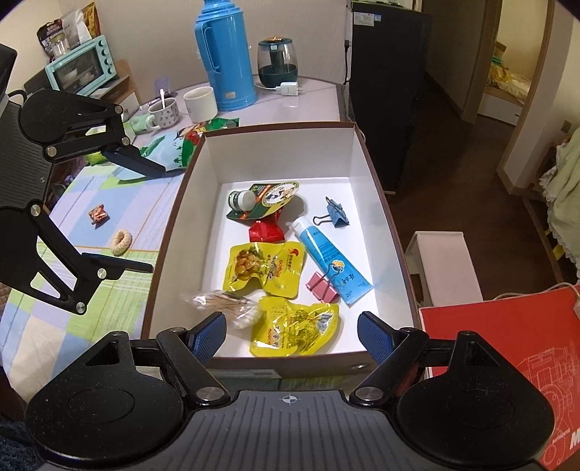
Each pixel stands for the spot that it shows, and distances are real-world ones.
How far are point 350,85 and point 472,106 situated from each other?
2012mm

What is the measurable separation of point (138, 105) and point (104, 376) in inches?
68.40

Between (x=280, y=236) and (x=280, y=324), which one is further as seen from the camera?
(x=280, y=236)

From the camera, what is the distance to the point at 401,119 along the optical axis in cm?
95.6

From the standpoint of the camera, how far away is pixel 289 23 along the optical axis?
914mm

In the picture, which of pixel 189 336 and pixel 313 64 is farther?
pixel 313 64

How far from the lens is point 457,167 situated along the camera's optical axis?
161.4 centimetres

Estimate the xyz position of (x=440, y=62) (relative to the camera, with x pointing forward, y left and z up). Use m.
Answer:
(2.143, -1.718, 2.125)

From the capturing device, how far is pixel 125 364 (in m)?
0.062

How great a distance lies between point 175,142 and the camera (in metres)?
0.495

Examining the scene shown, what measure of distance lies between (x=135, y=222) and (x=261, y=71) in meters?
0.606

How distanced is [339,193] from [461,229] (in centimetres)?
123.9

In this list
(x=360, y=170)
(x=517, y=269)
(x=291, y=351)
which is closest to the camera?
(x=291, y=351)

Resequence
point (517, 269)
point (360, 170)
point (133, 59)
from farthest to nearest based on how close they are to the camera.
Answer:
point (517, 269)
point (133, 59)
point (360, 170)

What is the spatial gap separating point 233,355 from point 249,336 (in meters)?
0.032

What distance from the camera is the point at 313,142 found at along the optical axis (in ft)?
1.356

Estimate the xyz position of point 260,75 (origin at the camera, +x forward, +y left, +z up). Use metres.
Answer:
(0.713, 0.087, 0.545)

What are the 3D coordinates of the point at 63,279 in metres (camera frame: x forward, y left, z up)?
(0.387, 0.433, -0.056)

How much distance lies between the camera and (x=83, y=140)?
132 mm

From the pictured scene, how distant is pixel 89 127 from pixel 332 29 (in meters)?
1.250

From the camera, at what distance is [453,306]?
41.1 cm

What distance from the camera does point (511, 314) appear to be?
1.263ft

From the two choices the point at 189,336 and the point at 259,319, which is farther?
the point at 259,319
